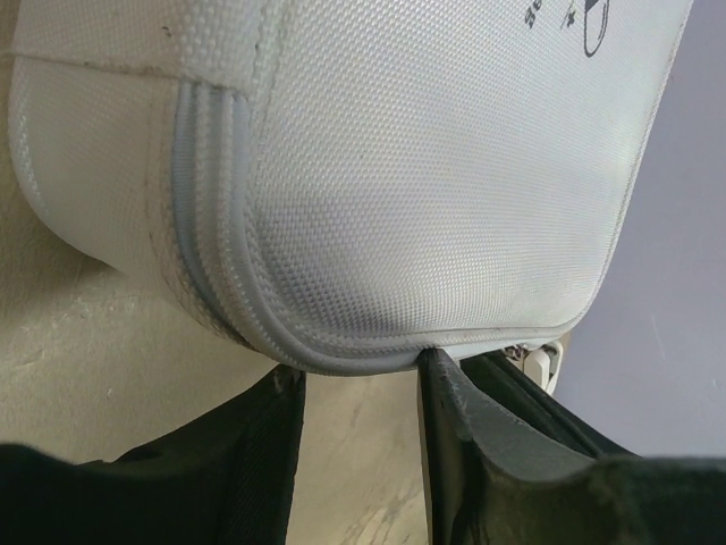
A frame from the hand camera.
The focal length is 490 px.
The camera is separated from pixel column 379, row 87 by 0.11 m.
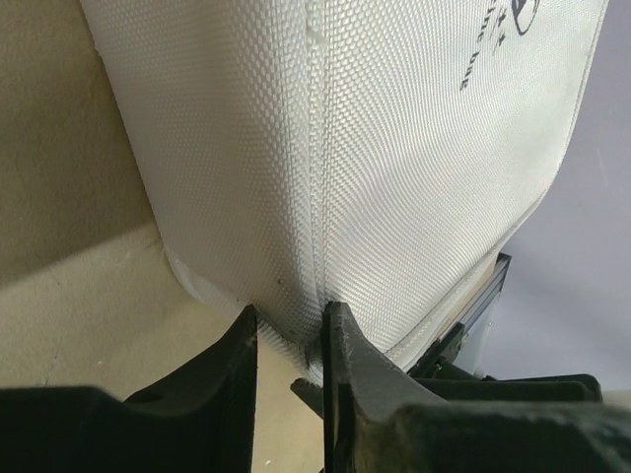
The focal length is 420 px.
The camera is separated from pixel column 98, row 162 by 0.14 m.
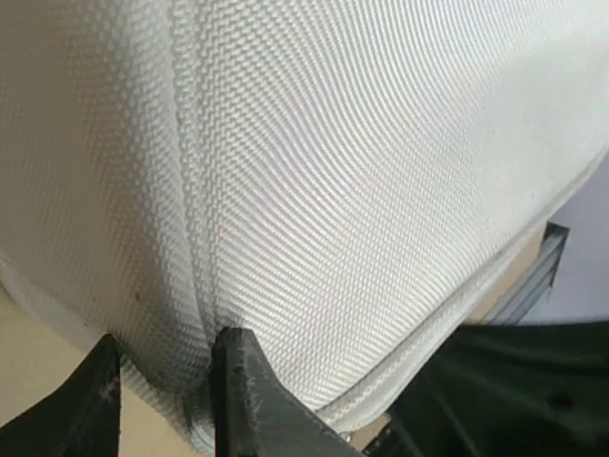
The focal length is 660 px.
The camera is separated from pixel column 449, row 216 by 0.20 m.
